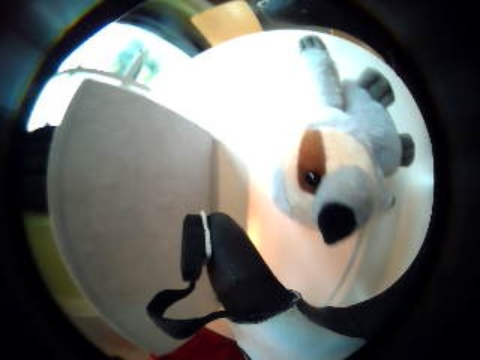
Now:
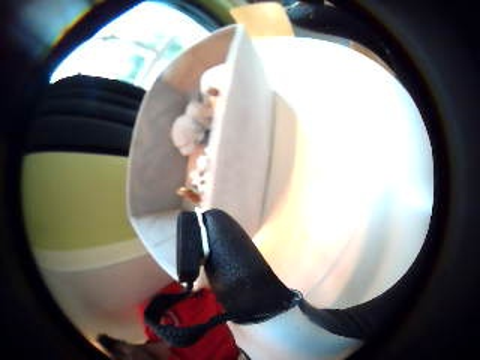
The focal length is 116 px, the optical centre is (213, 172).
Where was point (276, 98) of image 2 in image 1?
[222, 151]
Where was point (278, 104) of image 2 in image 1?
[224, 163]
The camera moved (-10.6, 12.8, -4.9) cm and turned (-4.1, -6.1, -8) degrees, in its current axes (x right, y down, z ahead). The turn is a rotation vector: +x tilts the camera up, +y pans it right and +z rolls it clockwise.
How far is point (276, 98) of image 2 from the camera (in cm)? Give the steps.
In image 1: (222, 151)
Lens distortion: too large to triangulate
Depth: about 21.2 cm
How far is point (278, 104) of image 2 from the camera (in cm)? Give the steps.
In image 1: (224, 163)
Lens distortion: too large to triangulate
Depth: about 21.0 cm
